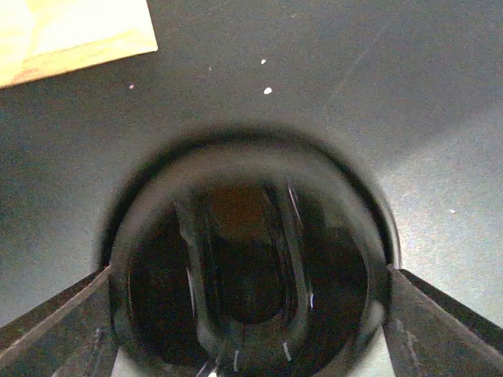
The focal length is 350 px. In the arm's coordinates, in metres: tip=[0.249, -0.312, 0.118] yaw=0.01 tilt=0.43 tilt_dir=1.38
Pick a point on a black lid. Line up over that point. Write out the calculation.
Black lid: at (249, 280)
Spot straight below the gripper: (239, 228)
Gap right in the picture ≈ 0.007 m
Gap up in the picture ≈ -0.032 m
Picture right, in the arm's axes = (cos(yaw), sin(yaw)) = (cos(0.01), sin(0.01)) = (1.000, 0.010)
Picture up, in the arm's axes = (-sin(yaw), cos(yaw)) = (-0.010, 1.000)
Move = gap right * picture right + gap up * picture up = 0.007 * (1.000, 0.010) + (-0.032) * (-0.010, 1.000) = (0.007, -0.032) m
New position = tip + move = (0.249, -0.312) + (0.007, -0.032) = (0.256, -0.344) m
Distance to move = sqrt(0.007^2 + (-0.032)^2) = 0.033 m
Lined up already (within 0.02 m)? 0.033 >= 0.02, so no
